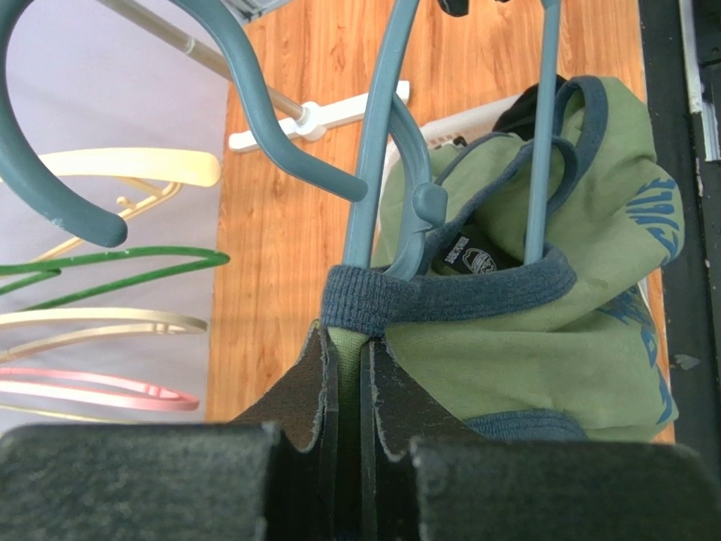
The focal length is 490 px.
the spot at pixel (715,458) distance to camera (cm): 45.9
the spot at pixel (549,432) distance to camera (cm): 18.4
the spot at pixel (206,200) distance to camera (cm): 90.0
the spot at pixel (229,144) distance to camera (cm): 90.0
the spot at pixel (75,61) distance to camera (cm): 72.0
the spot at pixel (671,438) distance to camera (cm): 48.0
